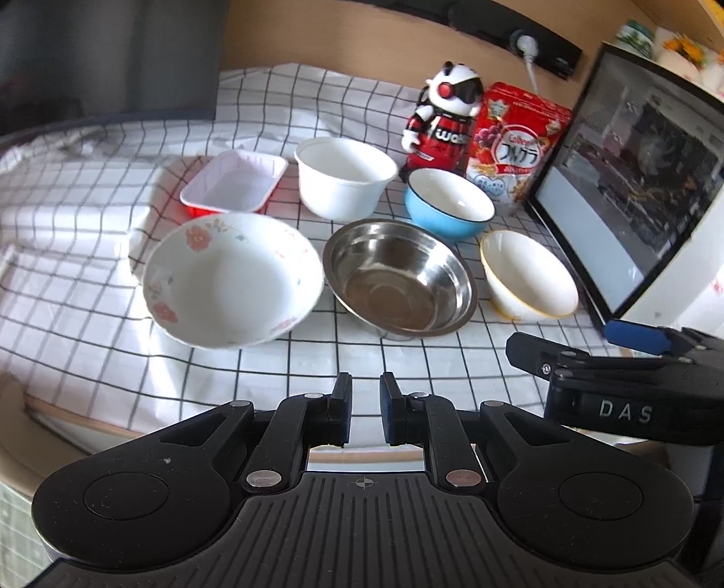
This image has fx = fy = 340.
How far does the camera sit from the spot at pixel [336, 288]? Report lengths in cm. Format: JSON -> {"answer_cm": 32.4}
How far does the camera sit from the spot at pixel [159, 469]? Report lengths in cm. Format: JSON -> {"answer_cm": 5.6}
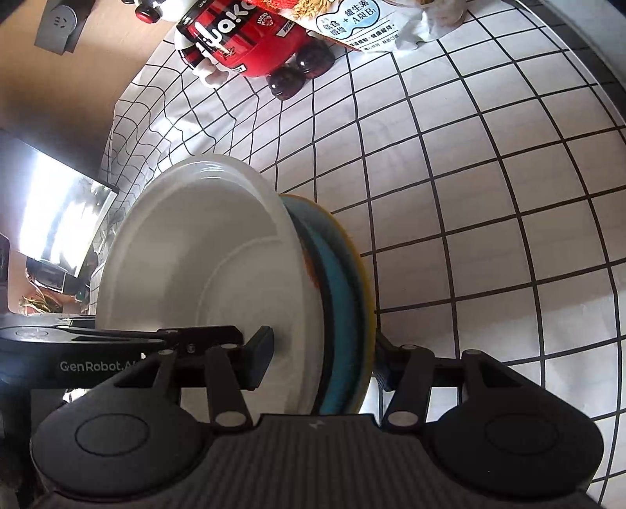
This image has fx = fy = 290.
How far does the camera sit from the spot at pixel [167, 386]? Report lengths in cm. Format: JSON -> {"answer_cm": 6.4}
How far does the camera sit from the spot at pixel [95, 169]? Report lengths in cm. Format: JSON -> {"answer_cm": 49.9}
